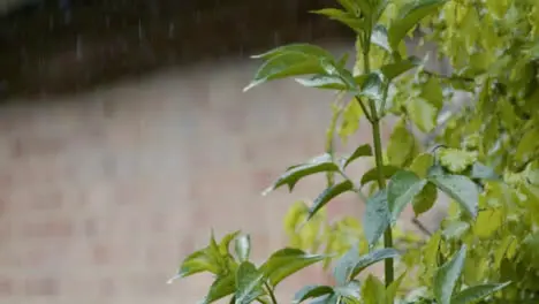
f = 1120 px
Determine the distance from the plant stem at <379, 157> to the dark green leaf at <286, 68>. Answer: Approx. 0.17 meters
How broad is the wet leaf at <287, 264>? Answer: Approx. 0.03 meters
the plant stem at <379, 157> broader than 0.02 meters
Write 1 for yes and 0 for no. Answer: 0
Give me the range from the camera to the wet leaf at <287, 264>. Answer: Approx. 1.24 meters
